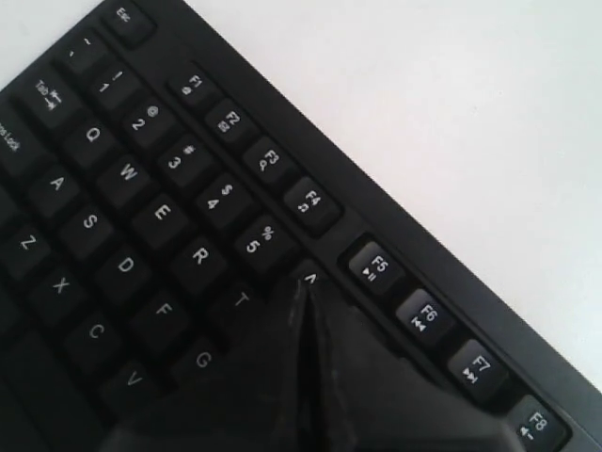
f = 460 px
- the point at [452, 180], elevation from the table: 0 cm
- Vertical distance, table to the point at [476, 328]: 2 cm
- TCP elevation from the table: 3 cm
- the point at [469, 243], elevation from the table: 0 cm
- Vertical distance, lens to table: 16 cm
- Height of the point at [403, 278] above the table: 2 cm
